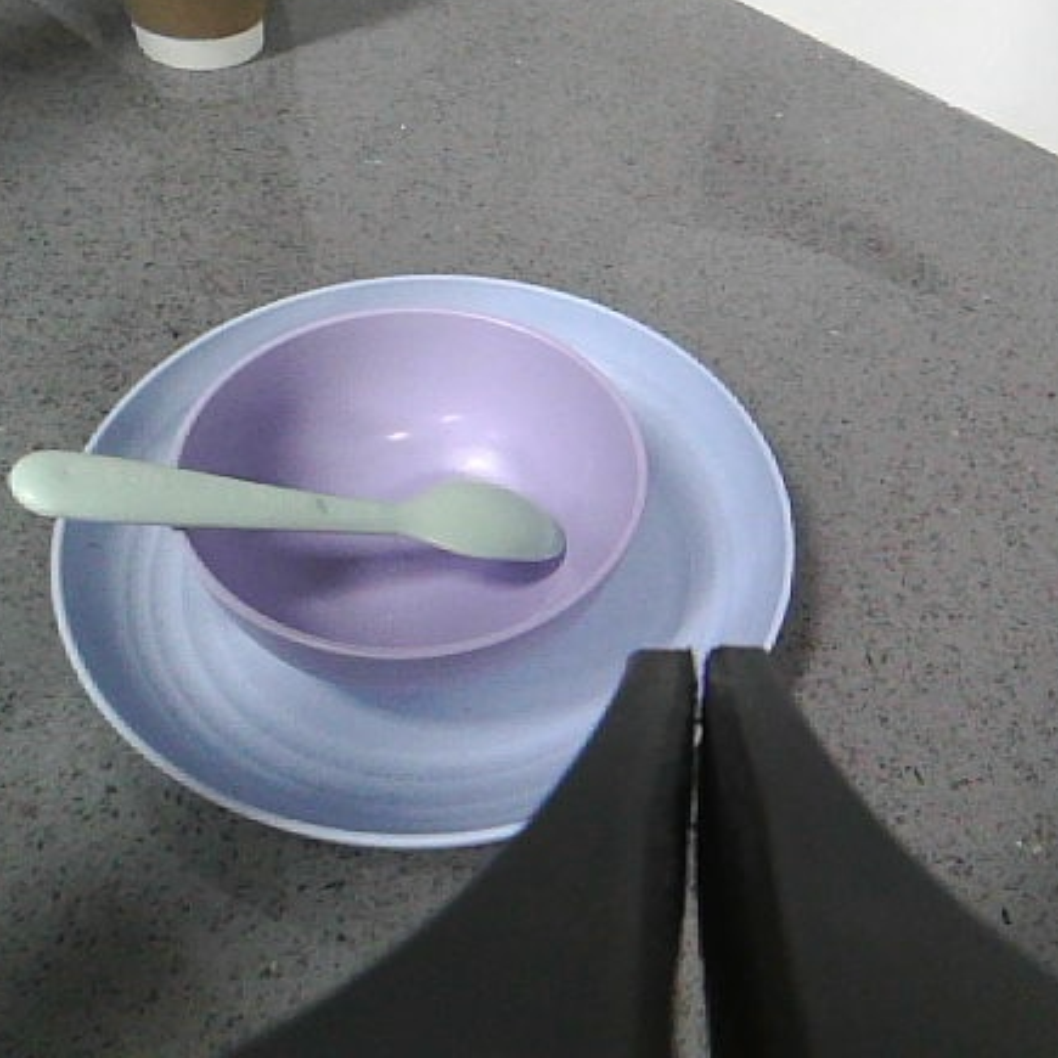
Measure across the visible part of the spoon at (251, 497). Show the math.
True span ≈ 15.3 cm
Edge pixels: (11, 474), (558, 527)
Span in pixels = √((558 - 11)² + (527 - 474)²) = 550 px
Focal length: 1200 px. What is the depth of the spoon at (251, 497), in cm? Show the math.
Depth = focal length · true span / span in pixels = 1200 · 15.3 / 550 = 33.4 cm
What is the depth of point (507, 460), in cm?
41.8
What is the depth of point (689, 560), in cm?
39.7
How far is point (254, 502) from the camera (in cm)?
32.6
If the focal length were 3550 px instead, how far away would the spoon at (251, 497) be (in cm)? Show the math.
Depth = focal length · true span / span in pixels = 3550 · 15.3 / 550 = 98.8 cm
